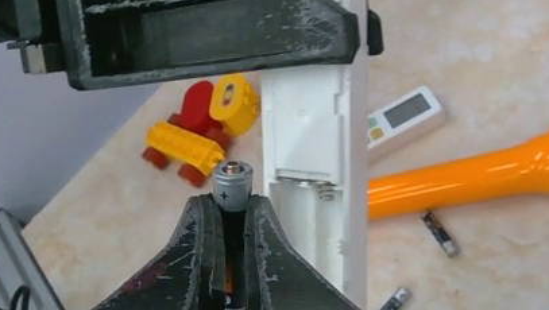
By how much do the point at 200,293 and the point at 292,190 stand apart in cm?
9.8

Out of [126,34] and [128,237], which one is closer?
[126,34]

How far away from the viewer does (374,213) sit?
47.7 centimetres

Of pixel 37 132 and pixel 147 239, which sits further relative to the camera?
pixel 37 132

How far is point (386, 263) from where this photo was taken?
0.47 metres

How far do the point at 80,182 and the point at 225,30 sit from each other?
22.51 inches

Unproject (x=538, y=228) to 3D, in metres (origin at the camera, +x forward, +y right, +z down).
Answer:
(0.433, 0.192, 0.053)

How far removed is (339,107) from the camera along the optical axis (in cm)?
17.4

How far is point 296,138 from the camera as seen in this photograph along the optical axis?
17.9cm

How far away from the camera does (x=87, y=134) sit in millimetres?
765

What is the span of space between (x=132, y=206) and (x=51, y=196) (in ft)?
0.66

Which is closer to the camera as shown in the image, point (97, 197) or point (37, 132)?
point (97, 197)

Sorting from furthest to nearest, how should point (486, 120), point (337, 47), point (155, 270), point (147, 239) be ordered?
point (147, 239) → point (486, 120) → point (337, 47) → point (155, 270)

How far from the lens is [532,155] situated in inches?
16.51

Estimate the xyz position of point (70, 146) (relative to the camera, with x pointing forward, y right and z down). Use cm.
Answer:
(75.8, -26.9, -1.2)

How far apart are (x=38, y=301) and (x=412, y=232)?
398 mm

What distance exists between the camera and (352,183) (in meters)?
0.18

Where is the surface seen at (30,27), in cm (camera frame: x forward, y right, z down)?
(17.8, -7.6, -4.0)

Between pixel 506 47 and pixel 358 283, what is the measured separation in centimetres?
41.4

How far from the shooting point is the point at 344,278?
0.18 m

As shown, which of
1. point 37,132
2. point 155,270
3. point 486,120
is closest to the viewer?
point 155,270

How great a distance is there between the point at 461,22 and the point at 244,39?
45.5 cm

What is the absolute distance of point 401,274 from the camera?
0.46 meters
